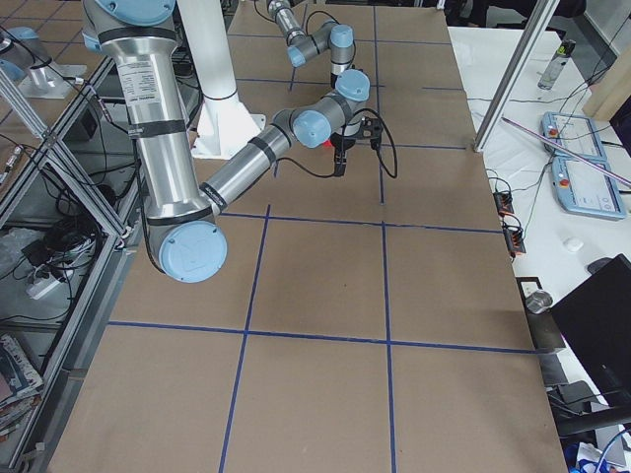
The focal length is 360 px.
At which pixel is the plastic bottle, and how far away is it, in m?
(565, 50), 1.707 m
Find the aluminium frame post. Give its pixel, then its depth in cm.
(543, 17), 101.6 cm
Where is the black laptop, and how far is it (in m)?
(595, 317), 0.855 m
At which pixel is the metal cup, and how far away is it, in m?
(538, 301), 1.093 m
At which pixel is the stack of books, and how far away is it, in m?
(21, 386), 1.530 m
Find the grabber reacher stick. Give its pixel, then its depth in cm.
(624, 180), 141.7 cm
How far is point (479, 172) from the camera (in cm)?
138.7
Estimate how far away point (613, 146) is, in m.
1.626
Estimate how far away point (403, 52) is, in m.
1.870
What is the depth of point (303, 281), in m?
1.118
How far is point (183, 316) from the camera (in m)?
1.053
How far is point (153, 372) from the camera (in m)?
0.961
